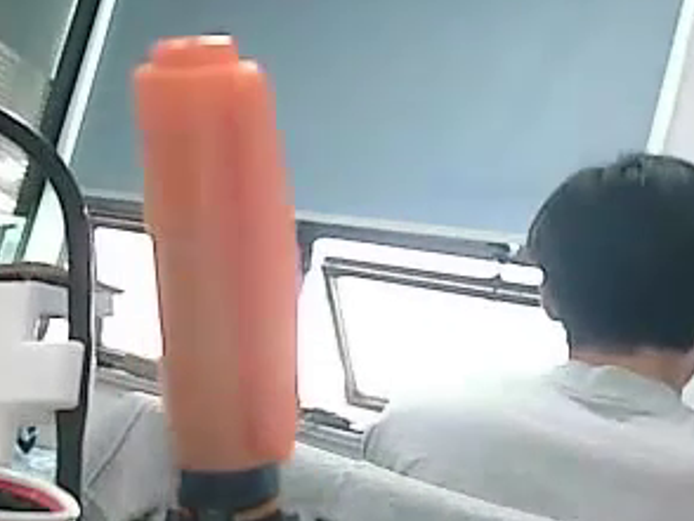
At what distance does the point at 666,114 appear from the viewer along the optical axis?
6.656 ft

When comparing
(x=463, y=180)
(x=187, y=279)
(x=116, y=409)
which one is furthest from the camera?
(x=463, y=180)

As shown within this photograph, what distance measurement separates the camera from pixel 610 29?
2.146 meters

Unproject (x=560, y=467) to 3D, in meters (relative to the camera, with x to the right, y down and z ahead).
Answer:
(0.156, 0.152, 0.778)

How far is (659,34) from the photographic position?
6.868 feet

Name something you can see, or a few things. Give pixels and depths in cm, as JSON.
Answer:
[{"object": "pen", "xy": [220, 286], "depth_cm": 11.1}]

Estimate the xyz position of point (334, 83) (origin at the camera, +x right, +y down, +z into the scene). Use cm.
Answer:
(-3.0, -39.6, 244.1)

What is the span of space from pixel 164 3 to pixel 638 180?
2027 mm

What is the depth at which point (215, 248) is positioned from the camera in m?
0.110

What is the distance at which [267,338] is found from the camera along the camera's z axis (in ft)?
0.374

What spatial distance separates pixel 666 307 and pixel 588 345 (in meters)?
0.072

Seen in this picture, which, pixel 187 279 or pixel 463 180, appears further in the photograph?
pixel 463 180

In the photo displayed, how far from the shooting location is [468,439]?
0.818m

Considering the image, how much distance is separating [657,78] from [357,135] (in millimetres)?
639

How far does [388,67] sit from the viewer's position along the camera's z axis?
2382mm

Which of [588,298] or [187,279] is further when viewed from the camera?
[588,298]

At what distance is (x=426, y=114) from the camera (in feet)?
7.561
